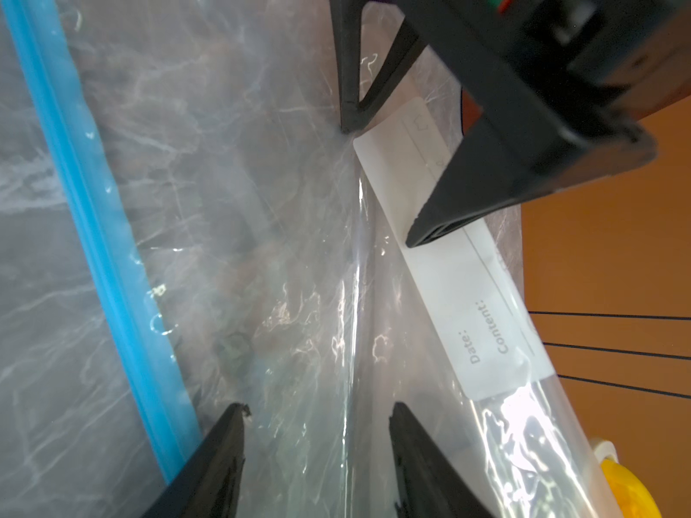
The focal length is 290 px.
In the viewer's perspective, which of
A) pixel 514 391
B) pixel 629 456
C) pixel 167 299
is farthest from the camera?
pixel 629 456

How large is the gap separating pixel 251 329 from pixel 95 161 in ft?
0.24

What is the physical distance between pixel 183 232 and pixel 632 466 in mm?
486

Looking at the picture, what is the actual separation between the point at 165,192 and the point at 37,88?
4.0cm

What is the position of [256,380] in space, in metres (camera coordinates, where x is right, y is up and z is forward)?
(-0.036, -0.045, 0.115)

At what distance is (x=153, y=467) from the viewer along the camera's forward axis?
0.09 metres

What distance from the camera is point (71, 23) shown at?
3.09 inches

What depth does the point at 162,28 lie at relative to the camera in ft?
0.32

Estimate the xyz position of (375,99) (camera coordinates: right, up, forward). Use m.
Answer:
(0.015, 0.079, 0.154)

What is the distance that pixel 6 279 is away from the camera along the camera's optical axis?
0.07 m

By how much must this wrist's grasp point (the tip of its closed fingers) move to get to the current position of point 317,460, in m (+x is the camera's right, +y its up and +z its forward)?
(-0.005, -0.038, 0.039)

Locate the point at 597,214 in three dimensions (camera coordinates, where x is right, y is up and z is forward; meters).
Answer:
(0.323, 0.055, 0.409)

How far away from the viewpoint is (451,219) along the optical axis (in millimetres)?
95

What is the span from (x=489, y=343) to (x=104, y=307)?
0.449 feet

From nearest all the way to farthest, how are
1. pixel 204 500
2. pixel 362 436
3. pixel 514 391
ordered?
1. pixel 204 500
2. pixel 514 391
3. pixel 362 436

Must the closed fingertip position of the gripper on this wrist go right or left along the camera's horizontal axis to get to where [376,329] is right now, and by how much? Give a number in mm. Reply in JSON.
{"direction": "right", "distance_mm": 26}

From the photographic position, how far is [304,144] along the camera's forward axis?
0.14 m

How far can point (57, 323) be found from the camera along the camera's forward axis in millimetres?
72

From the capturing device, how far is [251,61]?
125mm

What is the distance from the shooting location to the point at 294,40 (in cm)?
14.5

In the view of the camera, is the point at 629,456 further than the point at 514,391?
Yes

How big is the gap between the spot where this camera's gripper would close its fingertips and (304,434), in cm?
4.4

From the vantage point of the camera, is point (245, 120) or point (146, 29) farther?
point (245, 120)

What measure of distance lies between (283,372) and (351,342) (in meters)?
0.04

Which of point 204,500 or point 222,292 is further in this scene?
point 222,292

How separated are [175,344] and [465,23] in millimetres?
116

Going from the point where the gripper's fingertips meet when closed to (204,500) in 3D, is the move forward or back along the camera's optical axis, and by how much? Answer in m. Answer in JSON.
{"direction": "back", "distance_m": 0.037}
